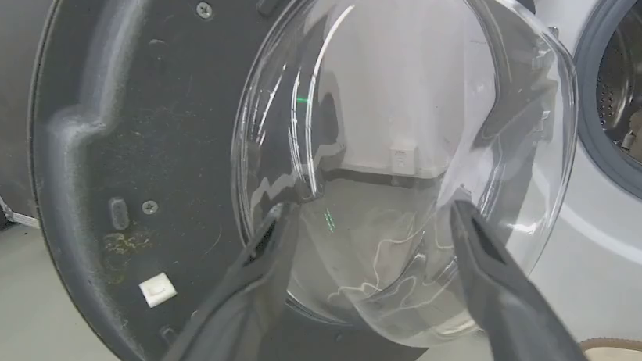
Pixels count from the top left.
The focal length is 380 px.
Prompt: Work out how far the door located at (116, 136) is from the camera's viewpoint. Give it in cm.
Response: 21 centimeters, roughly.

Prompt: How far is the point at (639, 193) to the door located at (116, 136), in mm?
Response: About 564 millimeters apart.

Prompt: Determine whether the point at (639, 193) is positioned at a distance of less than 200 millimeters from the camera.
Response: no

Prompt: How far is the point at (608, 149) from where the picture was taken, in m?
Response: I'd say 0.44 meters.

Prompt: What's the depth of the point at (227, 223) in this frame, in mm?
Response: 247 millimeters, roughly.

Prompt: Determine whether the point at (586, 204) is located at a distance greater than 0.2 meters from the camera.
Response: yes

